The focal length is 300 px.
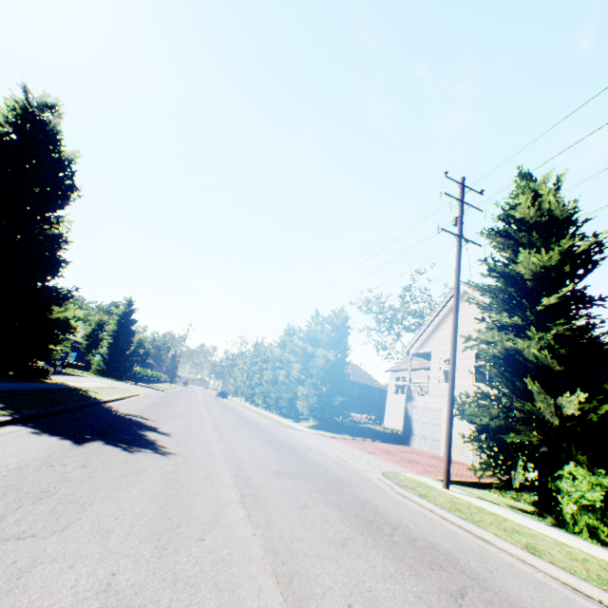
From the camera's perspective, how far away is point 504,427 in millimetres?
9688

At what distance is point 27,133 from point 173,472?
753 inches

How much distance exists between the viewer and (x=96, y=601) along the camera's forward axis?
2.05 m

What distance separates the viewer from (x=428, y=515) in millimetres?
6262

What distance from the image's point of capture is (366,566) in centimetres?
340

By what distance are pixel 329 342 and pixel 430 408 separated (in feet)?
32.2

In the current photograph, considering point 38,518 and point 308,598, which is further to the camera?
point 38,518

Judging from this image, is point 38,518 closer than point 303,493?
Yes

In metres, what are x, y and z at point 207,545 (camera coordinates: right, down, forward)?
(-0.98, 2.46, 3.10)

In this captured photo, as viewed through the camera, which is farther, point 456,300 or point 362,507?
point 456,300

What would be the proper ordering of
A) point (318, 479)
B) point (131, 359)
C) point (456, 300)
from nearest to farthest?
1. point (318, 479)
2. point (456, 300)
3. point (131, 359)

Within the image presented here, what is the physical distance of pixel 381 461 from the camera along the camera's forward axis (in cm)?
1335

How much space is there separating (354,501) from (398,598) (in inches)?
131

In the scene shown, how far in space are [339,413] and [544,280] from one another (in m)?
18.9

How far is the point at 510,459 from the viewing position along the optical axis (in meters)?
10.0

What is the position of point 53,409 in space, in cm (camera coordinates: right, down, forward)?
(-653, 276, 793)

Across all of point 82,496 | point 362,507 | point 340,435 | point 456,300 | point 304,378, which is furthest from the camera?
point 304,378

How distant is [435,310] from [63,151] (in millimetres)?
24940

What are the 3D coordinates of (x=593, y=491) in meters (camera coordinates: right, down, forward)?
(6.36, 4.13, 6.68)

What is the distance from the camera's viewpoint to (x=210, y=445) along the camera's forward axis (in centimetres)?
841

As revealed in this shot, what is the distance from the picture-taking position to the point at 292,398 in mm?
29734

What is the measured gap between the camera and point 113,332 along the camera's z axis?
3694cm

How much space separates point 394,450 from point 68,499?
17.8m
